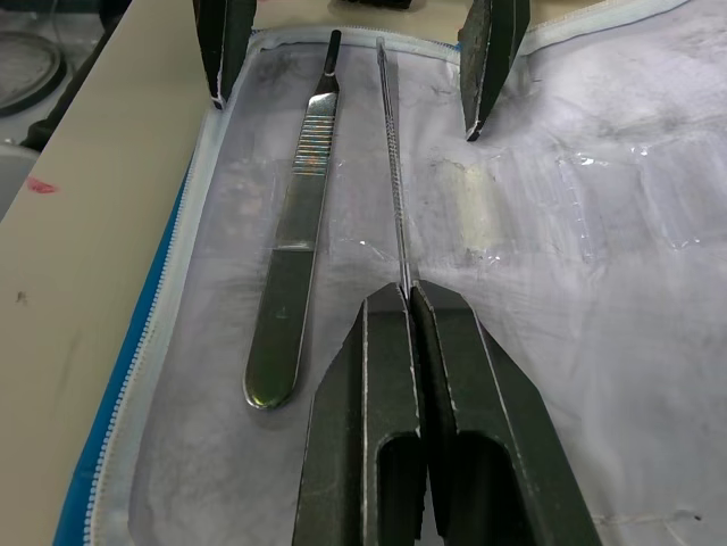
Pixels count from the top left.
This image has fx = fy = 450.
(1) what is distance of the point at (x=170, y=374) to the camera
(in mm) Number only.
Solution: 99
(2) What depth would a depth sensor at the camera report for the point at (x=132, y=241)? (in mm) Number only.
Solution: 119
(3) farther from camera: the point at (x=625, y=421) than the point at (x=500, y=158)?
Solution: No
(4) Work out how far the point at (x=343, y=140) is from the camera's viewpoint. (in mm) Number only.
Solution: 135
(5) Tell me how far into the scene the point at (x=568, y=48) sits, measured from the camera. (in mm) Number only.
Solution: 155
